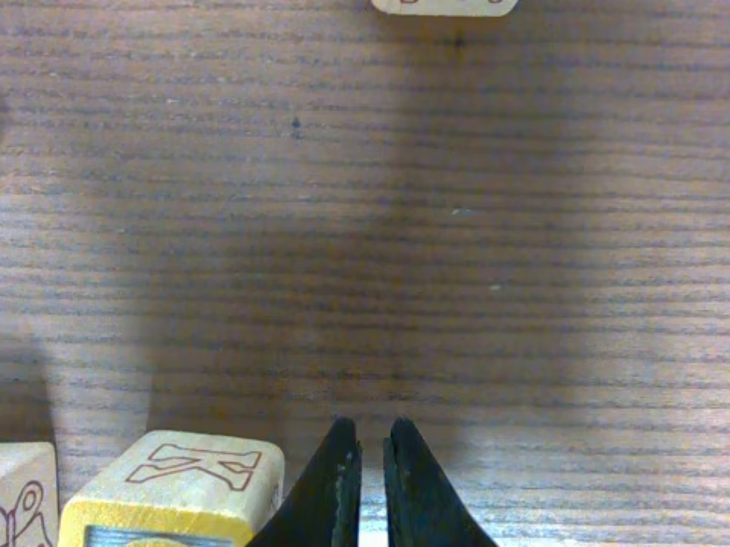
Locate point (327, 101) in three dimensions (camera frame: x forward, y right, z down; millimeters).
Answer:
(103, -8, -36)

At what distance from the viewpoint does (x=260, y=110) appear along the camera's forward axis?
103mm

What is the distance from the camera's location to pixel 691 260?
105mm

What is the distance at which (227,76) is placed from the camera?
10.2 cm

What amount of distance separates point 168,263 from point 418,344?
0.181 ft

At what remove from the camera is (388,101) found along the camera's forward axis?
0.10 m

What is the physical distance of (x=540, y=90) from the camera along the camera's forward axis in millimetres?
104

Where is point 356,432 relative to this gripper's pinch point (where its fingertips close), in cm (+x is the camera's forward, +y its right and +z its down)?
(1.0, -0.2, 0.0)

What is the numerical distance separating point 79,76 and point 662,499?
154 millimetres

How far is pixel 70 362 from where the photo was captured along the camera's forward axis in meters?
0.10

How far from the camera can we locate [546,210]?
104 mm

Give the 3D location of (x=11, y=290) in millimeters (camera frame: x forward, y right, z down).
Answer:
(103, -74, 4)

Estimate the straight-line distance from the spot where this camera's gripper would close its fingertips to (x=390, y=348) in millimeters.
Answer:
21

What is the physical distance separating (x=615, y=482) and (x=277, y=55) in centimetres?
11.7

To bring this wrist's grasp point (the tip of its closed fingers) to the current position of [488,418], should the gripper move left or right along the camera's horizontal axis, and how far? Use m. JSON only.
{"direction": "right", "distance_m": 0.027}

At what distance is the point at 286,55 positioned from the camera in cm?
10.2

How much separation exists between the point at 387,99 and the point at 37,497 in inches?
4.20

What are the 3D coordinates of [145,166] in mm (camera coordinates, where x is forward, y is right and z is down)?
(103, -46, -22)

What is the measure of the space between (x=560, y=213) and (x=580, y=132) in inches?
0.69

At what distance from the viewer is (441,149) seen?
10.4 cm
